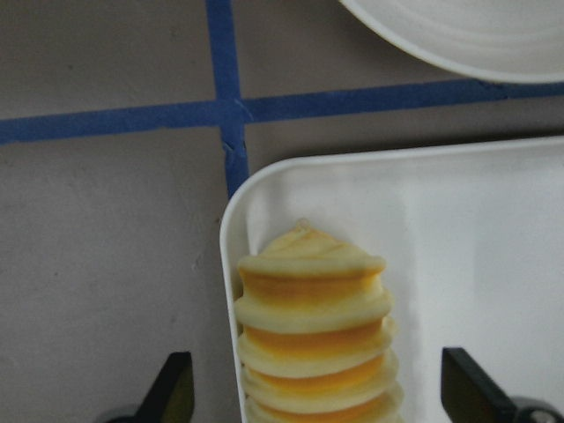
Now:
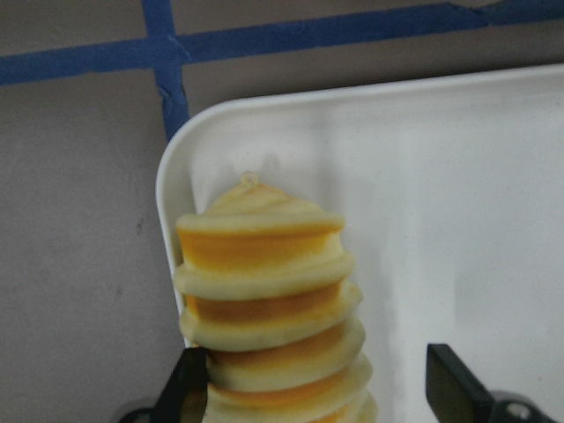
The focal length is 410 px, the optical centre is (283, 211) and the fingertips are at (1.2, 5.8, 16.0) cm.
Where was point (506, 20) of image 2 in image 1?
[522, 94]
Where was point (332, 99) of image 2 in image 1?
[379, 160]
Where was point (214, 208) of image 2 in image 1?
[274, 251]
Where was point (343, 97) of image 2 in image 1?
[388, 158]
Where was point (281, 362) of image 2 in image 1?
[332, 387]
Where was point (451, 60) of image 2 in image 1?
[476, 126]
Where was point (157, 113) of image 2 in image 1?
[220, 164]
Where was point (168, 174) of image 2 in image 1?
[231, 219]
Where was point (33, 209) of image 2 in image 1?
[99, 246]
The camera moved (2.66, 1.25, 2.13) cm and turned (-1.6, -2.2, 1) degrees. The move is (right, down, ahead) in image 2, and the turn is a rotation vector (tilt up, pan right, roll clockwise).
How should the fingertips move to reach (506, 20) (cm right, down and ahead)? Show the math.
Match in image 1: (522, 94)
Lens distortion: small
Without the rotation = (522, 94) rotated by (1.6, 2.2, -1) degrees = (544, 74)
Shift in y = 74 - 20 = 54 px
Pixels from centre = 74 - 211 = -137 px
Depth = (focal length * move down - pixels from centre * move ahead) / shift = (410 * 1.25 - (-137) * 2.13) / 54 = (512.5 - (-291.81)) / 54 = 804.31 / 54 = 14.9 cm
Right of the camera = (x - centre x) * depth / focal length = (506 - 283) * 14.9 / 410 = 8.1 cm
Down from the camera = (y - centre y) * depth / focal length = (20 - 211) * 14.9 / 410 = -6.9 cm
Offset = (right, down, depth) - fingertips = (8.1, -6.9, 14.9) - (1.2, 5.8, 16.0) = (6.9, -12.7, -1.1) cm
Would closing now pinch that exact spot? no
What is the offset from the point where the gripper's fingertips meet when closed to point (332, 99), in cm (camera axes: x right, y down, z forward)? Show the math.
Match in image 1: (379, 160)
Lens distortion: small
Without the rotation = (379, 160) rotated by (1.6, 2.2, -1) degrees = (395, 146)
Shift in x = 395 - 332 = 63 px
Pixels from centre = 395 - 283 = 112 px
Depth = (focal length * move right - pixels from centre * move ahead) / shift = (410 * 2.66 - 112 * 2.13) / 63 = (1090.6 - 238.56) / 63 = 852.04 / 63 = 13.5 cm
Right of the camera = (x - centre x) * depth / focal length = (332 - 283) * 13.5 / 410 = 1.6 cm
Down from the camera = (y - centre y) * depth / focal length = (99 - 211) * 13.5 / 410 = -3.7 cm
Offset = (right, down, depth) - fingertips = (1.6, -3.7, 13.5) - (1.2, 5.8, 16.0) = (0.4, -9.5, -2.5) cm
Would closing now pinch that exact spot? no
